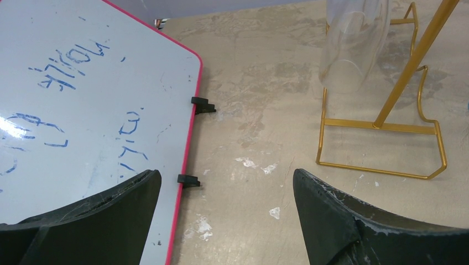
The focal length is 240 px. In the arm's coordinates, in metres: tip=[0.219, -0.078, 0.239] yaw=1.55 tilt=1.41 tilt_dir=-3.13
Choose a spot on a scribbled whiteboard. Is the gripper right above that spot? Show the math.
Scribbled whiteboard: at (100, 78)
Spot straight below the gripper: (264, 238)
Error right in the image ≈ -0.214 m
Error up in the image ≈ 0.203 m
Image right, in the arm's axes = (cos(yaw), sin(yaw)) = (cos(1.55), sin(1.55)) = (0.021, 1.000)
Image up, in the arm's axes = (-sin(yaw), cos(yaw)) = (-1.000, 0.021)
Move = error right · image right + error up · image up = -0.214 · (0.021, 1.000) + 0.203 · (-1.000, 0.021) = (-0.207, -0.210) m
Target = tip + move = (0.219, -0.078) + (-0.207, -0.210) = (0.012, -0.288) m
Distance to move = √((-0.207)² + (-0.210)²) = 0.295 m
Lined up (within 0.02 m)? 0.295 ≥ 0.02, so no
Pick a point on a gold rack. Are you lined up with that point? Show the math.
Gold rack: at (443, 12)
Spot straight below the gripper: (264, 238)
Error right in the image ≈ 0.175 m
Error up in the image ≈ 0.124 m
Image right, in the arm's axes = (cos(yaw), sin(yaw)) = (cos(1.55), sin(1.55)) = (0.021, 1.000)
Image up, in the arm's axes = (-sin(yaw), cos(yaw)) = (-1.000, 0.021)
Move = error right · image right + error up · image up = 0.175 · (0.021, 1.000) + 0.124 · (-1.000, 0.021) = (-0.120, 0.178) m
Target = tip + move = (0.219, -0.078) + (-0.120, 0.178) = (0.099, 0.100) m
Distance to move = √((-0.120)² + 0.178²) = 0.215 m
Lined up (within 0.02 m)? 0.215 ≥ 0.02, so no
